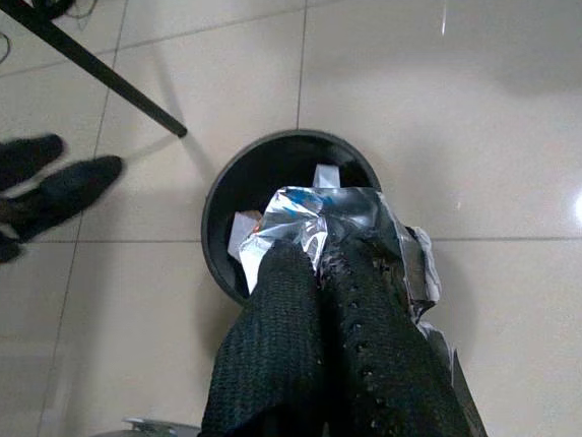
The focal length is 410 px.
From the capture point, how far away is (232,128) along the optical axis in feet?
2.940

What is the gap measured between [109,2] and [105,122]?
1.278ft

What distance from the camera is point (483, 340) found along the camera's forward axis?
2.047 ft

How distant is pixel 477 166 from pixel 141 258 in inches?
27.30

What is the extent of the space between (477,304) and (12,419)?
1.010 metres

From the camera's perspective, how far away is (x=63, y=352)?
2.985 ft

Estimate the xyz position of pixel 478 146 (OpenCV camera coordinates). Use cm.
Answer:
(32.4, -12.3, 71.3)

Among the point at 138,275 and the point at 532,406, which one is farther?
the point at 138,275

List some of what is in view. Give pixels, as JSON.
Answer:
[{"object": "crumpled silver foil wrapper", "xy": [309, 207]}]

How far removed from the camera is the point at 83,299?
3.023ft

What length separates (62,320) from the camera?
93.0cm

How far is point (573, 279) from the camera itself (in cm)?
61.2

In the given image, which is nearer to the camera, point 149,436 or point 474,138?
point 149,436

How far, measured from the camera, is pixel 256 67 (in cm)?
91.9

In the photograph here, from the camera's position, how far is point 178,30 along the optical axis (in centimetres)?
103.0

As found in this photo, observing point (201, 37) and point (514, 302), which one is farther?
point (201, 37)

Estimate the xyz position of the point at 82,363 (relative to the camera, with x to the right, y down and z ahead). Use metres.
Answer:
(-0.455, 0.316, 0.883)

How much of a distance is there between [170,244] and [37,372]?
440mm
